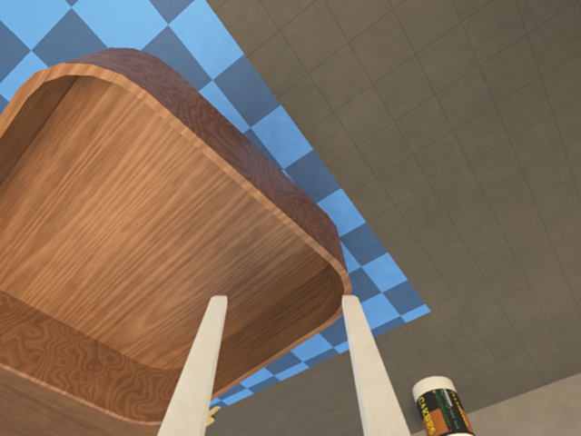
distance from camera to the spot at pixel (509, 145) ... 10.6 inches
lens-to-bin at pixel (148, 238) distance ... 11.9 inches
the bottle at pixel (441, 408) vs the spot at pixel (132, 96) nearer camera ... the spot at pixel (132, 96)
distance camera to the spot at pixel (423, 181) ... 11.2 inches
